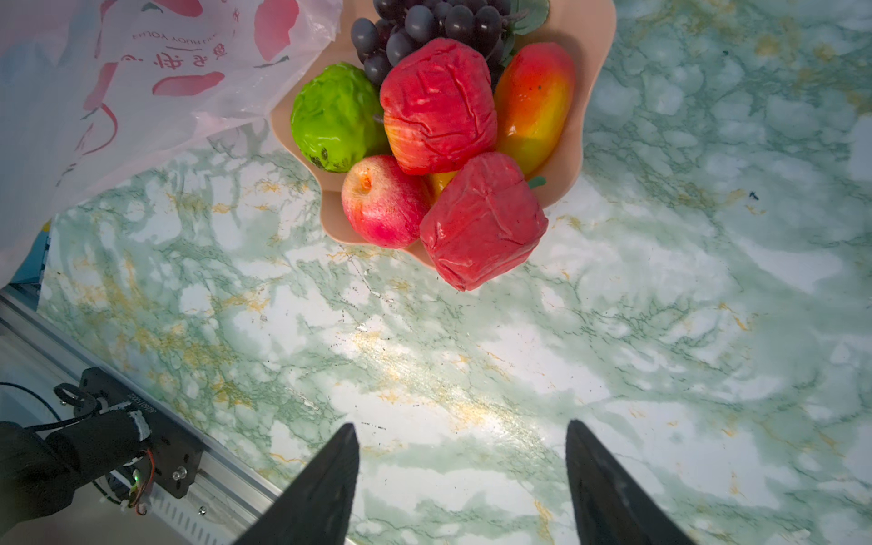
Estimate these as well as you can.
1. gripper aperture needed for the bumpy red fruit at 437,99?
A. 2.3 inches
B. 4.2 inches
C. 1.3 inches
A
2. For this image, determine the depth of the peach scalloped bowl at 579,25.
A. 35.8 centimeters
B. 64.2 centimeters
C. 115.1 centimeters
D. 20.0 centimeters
D
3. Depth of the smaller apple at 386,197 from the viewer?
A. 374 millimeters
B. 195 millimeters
B
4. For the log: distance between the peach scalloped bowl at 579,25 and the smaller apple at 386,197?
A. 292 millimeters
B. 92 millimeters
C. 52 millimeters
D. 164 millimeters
D
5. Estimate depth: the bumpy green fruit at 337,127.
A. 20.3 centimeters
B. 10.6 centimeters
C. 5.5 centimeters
A
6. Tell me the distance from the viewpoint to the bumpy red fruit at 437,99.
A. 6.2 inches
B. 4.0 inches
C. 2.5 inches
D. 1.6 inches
A
